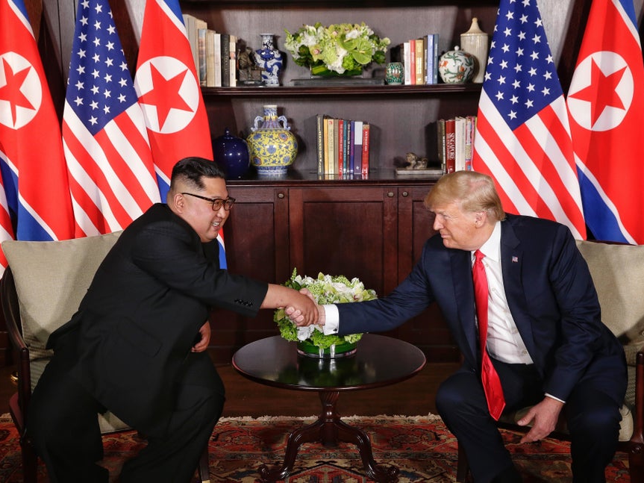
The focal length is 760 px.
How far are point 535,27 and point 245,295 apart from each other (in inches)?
90.3

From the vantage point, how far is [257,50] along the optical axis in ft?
14.6

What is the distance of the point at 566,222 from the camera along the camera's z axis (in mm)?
3955

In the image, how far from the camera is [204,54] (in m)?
4.24

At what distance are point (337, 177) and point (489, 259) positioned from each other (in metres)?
1.82

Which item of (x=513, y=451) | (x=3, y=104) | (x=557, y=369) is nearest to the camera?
(x=557, y=369)

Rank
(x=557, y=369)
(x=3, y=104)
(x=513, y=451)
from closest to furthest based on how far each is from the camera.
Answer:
1. (x=557, y=369)
2. (x=513, y=451)
3. (x=3, y=104)

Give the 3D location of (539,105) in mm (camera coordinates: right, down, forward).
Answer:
(1121, -701, 3933)

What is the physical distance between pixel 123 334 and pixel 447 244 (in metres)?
1.13

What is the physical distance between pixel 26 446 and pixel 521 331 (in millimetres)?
1738

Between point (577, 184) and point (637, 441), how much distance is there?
175cm

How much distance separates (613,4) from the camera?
152 inches

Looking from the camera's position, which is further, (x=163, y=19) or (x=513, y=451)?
(x=163, y=19)

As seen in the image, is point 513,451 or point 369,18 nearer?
point 513,451

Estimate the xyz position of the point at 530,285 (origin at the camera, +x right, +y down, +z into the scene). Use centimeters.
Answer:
(70, 15, 256)

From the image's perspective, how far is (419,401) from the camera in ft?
12.6

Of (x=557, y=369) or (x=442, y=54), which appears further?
(x=442, y=54)

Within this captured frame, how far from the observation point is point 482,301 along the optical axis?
2635mm

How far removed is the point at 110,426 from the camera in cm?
262

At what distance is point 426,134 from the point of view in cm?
462

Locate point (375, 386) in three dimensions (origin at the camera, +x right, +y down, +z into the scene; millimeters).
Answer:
(181, 488, 2565)

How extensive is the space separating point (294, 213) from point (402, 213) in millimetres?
602

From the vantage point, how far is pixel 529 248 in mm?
2579
